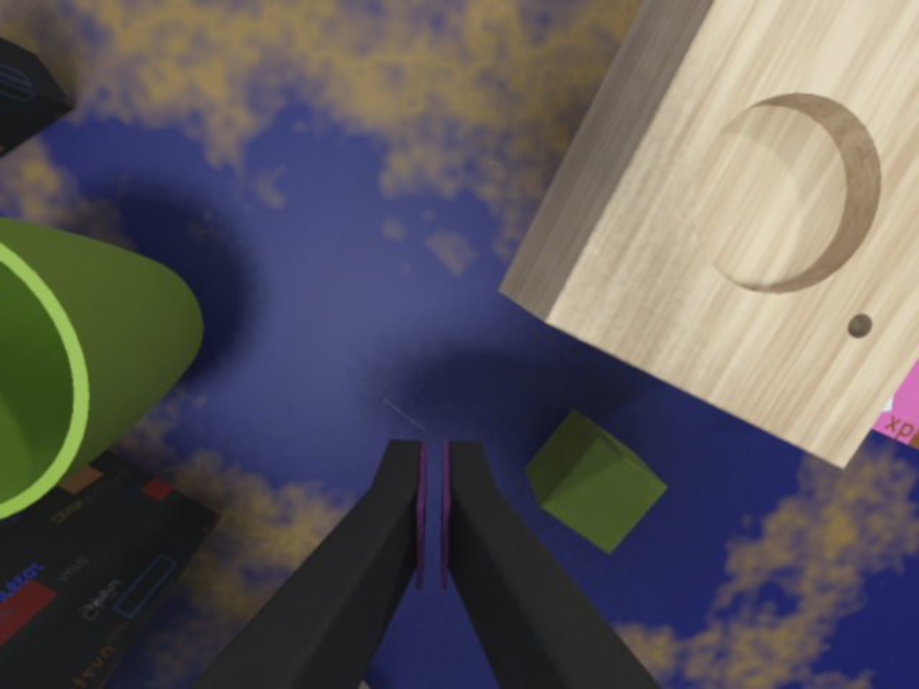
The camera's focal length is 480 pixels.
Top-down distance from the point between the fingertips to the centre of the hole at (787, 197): 3.7 in
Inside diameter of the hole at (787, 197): 1.5 in
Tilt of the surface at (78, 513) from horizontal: 90 degrees
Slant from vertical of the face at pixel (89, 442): 3 degrees
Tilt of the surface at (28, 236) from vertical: 4 degrees
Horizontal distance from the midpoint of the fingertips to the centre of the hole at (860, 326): 3.8 in
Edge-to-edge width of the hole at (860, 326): 0.2 in
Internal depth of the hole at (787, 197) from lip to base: 0.3 in
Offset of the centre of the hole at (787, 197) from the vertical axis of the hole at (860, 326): 1.3 in
